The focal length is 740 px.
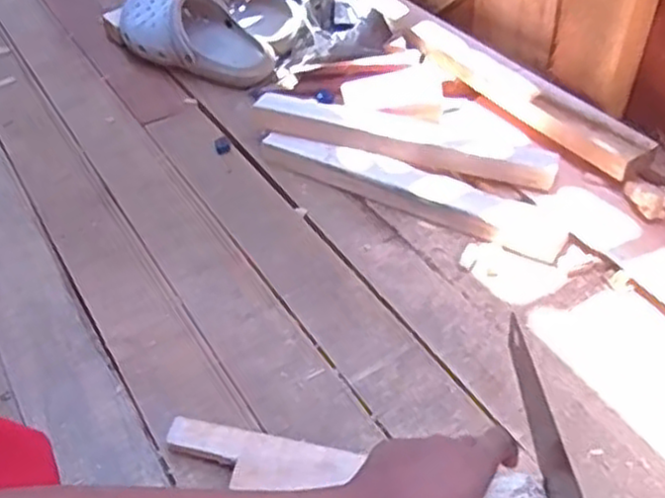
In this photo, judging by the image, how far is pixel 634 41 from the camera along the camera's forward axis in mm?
842

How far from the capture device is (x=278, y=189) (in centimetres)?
89.0

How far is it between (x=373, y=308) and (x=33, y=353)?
34.1 cm

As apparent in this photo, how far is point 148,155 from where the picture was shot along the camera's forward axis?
0.957m

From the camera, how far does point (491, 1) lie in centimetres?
102.9

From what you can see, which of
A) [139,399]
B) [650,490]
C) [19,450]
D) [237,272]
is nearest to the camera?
[19,450]

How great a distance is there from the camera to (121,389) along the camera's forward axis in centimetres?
68.7

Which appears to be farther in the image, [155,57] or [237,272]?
[155,57]

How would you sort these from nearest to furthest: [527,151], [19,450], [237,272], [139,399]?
[19,450]
[139,399]
[237,272]
[527,151]

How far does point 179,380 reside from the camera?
69.5cm

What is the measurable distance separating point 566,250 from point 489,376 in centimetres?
18.4

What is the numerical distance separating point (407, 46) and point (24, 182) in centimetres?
54.6

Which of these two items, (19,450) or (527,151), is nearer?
(19,450)

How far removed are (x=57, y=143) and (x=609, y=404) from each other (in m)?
0.740

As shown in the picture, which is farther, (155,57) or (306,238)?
(155,57)

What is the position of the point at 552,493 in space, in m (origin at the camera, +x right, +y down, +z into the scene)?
(0.153, 0.171, 0.544)

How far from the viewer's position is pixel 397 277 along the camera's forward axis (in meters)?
0.790

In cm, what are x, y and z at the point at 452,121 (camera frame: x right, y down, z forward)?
(15.6, -16.7, 97.0)

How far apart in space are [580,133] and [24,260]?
653mm

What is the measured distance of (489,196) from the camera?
0.848 metres

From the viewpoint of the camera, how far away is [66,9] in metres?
1.267

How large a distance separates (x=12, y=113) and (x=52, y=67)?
130mm

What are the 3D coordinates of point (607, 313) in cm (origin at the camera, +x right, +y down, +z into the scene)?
(26.7, 6.2, 75.0)
